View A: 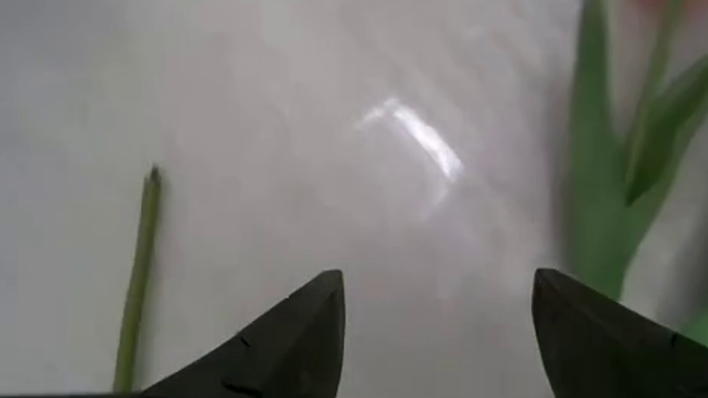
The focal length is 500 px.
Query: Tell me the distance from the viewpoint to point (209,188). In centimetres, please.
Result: 15.6 cm
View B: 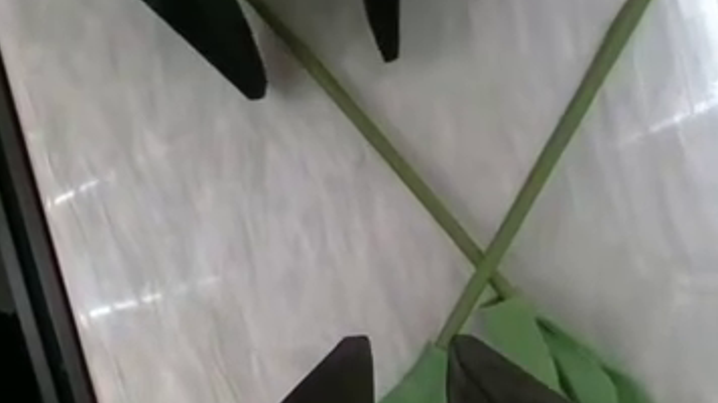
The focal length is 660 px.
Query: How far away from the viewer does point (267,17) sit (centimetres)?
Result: 19.3 cm
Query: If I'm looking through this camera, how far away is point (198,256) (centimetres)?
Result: 20.0 cm
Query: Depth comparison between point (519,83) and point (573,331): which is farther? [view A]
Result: point (519,83)
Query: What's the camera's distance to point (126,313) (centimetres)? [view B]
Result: 20.7 cm
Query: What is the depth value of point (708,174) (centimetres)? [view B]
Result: 16.1 cm
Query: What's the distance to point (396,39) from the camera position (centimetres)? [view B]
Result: 17.2 cm
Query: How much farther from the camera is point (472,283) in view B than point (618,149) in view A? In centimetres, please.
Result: 3.3 cm
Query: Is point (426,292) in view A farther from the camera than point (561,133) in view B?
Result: nope
